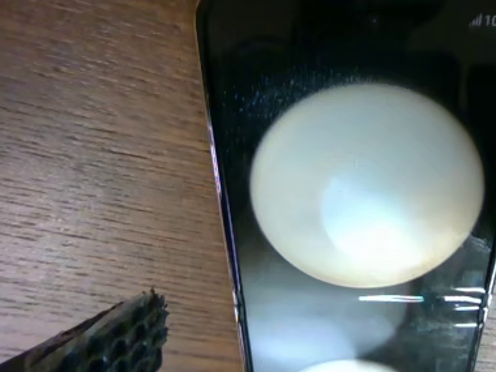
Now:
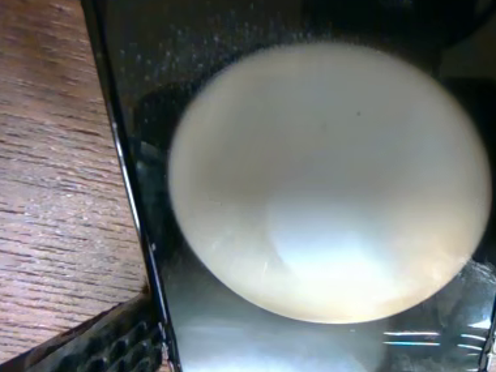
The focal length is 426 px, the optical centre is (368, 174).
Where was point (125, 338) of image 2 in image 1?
on the gripper
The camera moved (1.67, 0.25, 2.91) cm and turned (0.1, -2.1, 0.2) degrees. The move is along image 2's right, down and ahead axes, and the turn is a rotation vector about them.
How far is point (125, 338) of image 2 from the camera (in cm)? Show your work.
In image 1: it moves with the camera, so can't triangulate
Estimated depth ≈ 8.1 cm
